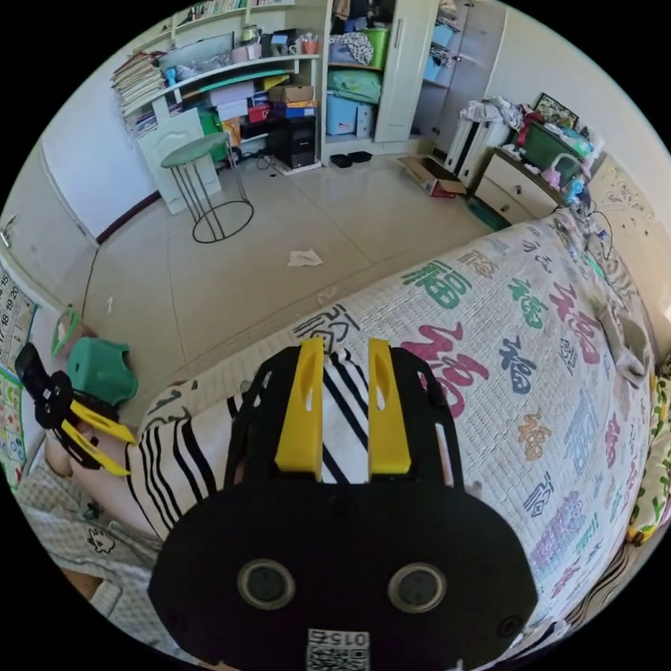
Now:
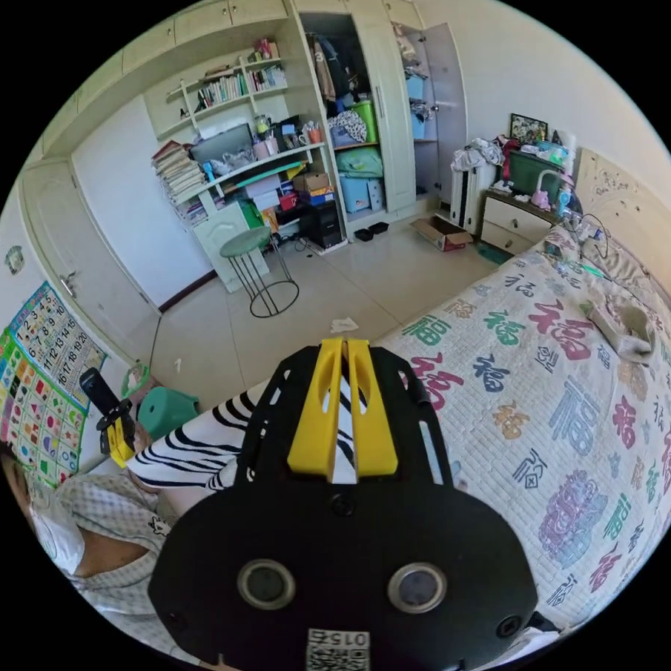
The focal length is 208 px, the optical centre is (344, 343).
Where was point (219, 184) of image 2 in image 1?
[178, 88]
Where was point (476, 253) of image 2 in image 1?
[465, 208]
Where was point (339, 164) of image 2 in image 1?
[330, 81]
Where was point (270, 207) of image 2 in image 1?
[235, 118]
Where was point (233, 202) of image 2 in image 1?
[191, 108]
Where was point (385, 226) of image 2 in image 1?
[368, 156]
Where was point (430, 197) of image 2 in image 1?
[424, 140]
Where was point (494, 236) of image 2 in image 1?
[491, 196]
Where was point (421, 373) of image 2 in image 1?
[435, 354]
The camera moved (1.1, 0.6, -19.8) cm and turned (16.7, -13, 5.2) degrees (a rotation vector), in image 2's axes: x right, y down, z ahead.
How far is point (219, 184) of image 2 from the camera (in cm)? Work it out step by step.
In image 1: (178, 88)
Lens distortion: too large to triangulate
Depth ≈ 105.2 cm
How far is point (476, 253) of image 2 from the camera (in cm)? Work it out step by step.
In image 1: (465, 208)
Lens distortion: too large to triangulate
Depth ≈ 139.7 cm
